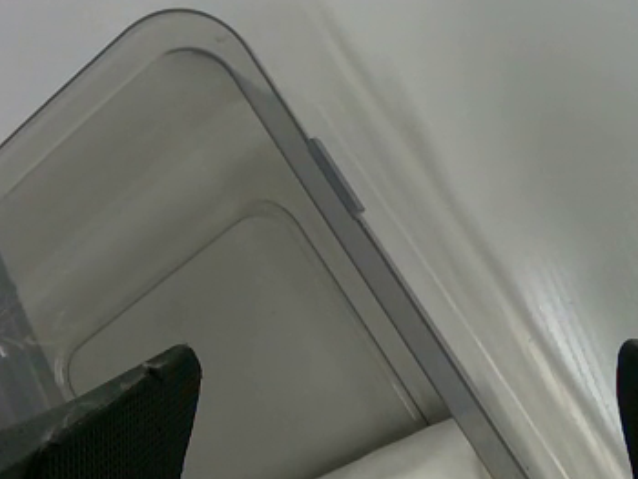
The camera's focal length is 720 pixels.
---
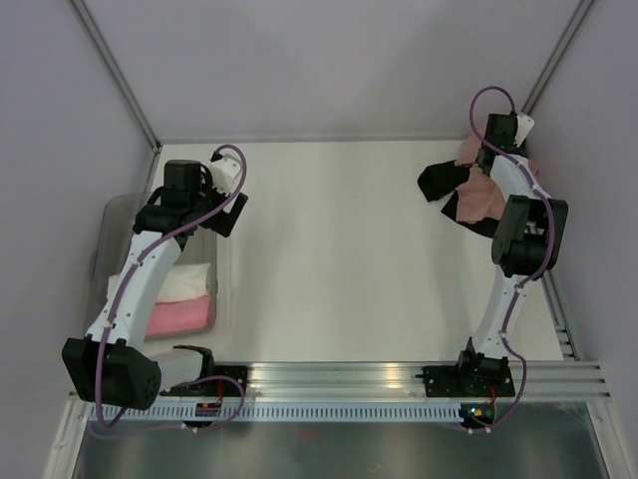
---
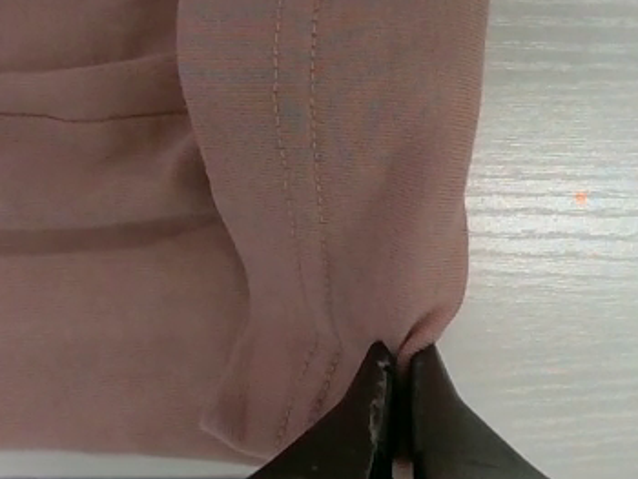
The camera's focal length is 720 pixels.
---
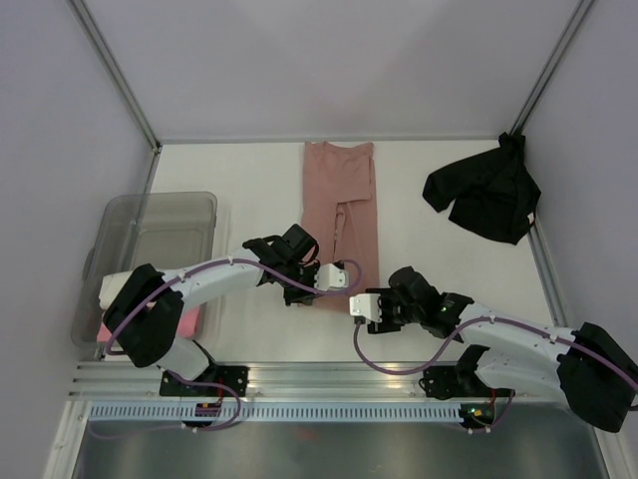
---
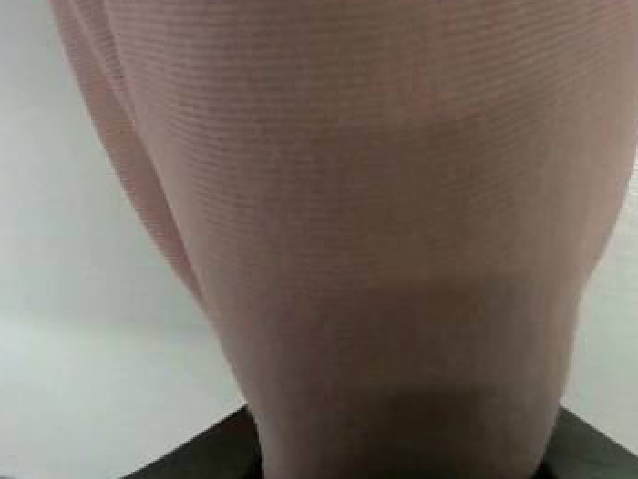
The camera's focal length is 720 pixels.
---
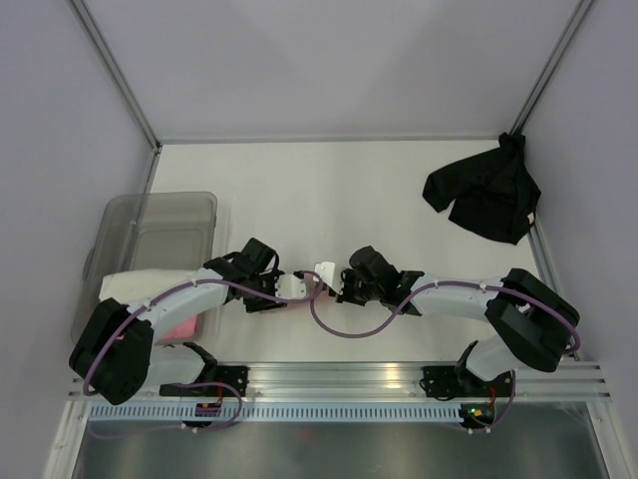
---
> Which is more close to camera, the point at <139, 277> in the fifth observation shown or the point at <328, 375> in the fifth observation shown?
the point at <328, 375> in the fifth observation shown
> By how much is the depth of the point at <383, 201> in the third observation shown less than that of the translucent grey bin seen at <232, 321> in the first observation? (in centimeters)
26.3 cm
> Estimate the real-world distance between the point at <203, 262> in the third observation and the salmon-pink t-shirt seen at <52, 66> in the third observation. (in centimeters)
5.4 cm
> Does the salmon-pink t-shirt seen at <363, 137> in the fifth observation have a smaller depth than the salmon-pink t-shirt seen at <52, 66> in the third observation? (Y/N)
Y
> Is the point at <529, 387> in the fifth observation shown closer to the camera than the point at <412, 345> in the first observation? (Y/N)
Y
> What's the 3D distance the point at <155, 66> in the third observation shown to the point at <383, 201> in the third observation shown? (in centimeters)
6.1 cm
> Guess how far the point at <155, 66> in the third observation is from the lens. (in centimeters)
16.1 cm
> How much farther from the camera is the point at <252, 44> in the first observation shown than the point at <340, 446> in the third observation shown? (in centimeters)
30.0 cm
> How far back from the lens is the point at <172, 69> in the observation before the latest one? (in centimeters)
7.3 cm
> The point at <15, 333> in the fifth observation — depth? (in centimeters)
19.2 cm
